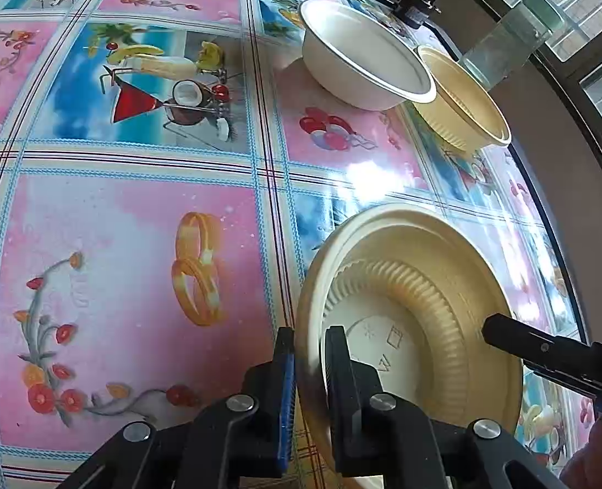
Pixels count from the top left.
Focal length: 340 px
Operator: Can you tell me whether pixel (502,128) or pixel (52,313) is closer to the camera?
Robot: pixel (52,313)
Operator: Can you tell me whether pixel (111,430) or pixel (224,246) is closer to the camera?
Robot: pixel (111,430)
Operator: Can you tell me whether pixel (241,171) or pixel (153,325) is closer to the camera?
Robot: pixel (153,325)
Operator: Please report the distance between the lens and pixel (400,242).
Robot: 16.3 centimeters
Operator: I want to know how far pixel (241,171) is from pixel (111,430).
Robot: 13.8 centimeters
